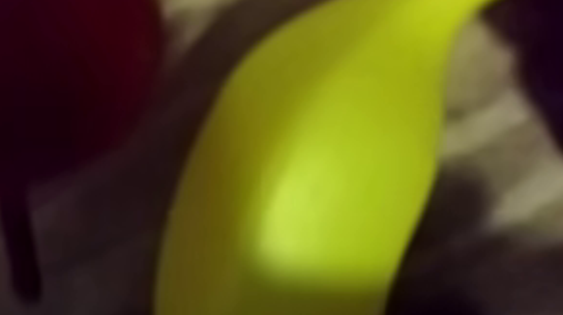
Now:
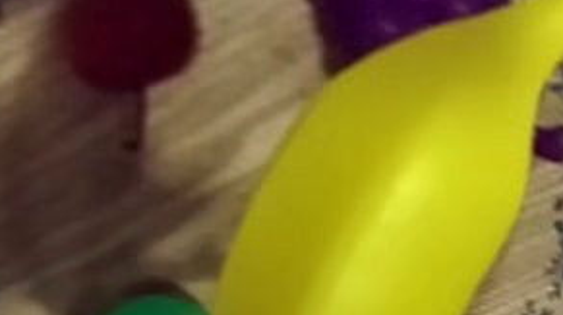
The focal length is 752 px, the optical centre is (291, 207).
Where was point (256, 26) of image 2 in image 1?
out of view
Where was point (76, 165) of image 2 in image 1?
out of view
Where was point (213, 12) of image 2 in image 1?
out of view
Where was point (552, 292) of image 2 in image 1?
out of view
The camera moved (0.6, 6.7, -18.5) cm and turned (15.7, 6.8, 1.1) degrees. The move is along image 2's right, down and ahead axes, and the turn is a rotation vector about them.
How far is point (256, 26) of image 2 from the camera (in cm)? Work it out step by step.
Same point in image 1: out of view, so can't triangulate
Depth by eye ≈ 30.6 cm
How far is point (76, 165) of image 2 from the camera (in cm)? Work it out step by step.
Same point in image 1: out of view, so can't triangulate
Depth by eye ≈ 29.9 cm
